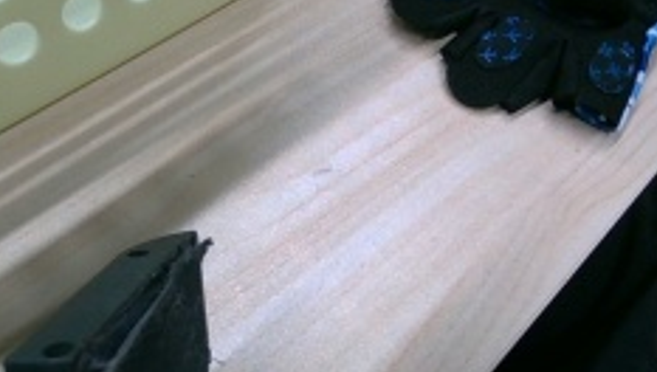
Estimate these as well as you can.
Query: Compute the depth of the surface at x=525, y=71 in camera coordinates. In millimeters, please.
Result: about 161 mm
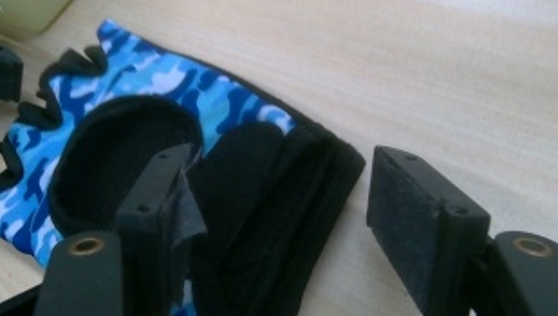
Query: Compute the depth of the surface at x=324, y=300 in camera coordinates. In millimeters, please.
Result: about 118 mm
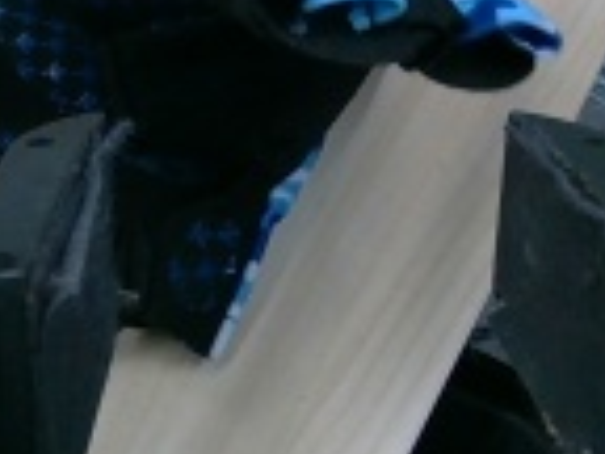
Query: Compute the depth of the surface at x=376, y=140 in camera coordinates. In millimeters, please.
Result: about 211 mm
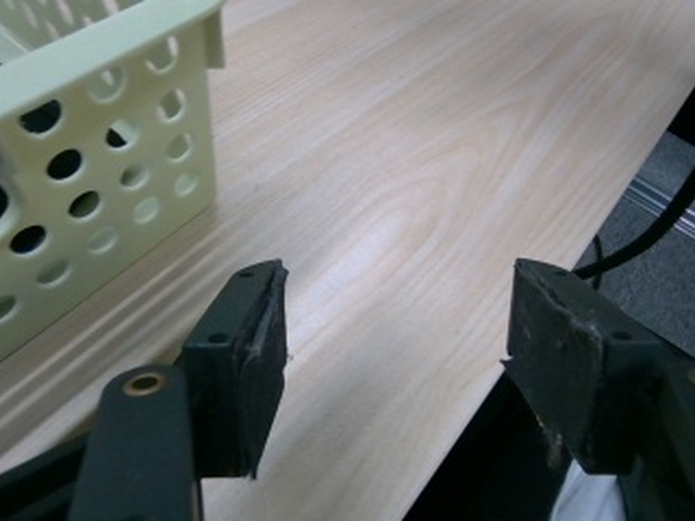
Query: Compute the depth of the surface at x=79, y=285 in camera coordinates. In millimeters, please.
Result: about 138 mm
